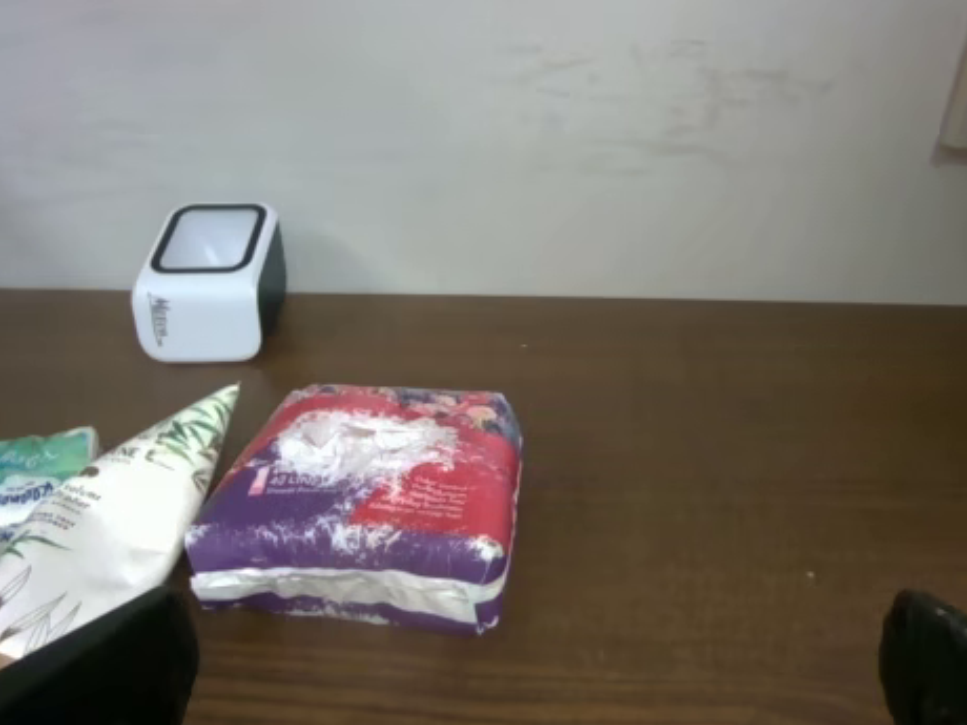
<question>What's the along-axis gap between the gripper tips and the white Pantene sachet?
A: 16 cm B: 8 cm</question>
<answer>A</answer>
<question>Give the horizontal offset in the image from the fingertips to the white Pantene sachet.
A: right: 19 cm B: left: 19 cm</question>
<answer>B</answer>
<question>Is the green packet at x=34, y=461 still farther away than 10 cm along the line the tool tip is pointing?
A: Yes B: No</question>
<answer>A</answer>
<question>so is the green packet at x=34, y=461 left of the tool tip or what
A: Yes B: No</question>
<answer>A</answer>
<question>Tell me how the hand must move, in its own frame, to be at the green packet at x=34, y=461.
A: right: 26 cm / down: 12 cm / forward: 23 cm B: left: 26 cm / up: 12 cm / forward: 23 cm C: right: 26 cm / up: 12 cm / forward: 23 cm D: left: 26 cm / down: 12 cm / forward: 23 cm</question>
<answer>D</answer>
